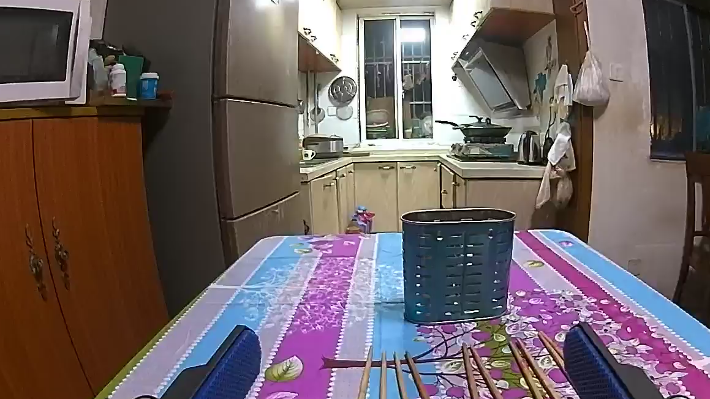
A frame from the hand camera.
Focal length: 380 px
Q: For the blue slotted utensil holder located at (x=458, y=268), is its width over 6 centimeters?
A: Yes.
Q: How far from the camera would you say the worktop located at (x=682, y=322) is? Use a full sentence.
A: The image puts the worktop located at (x=682, y=322) at a depth of 42.4 centimeters.
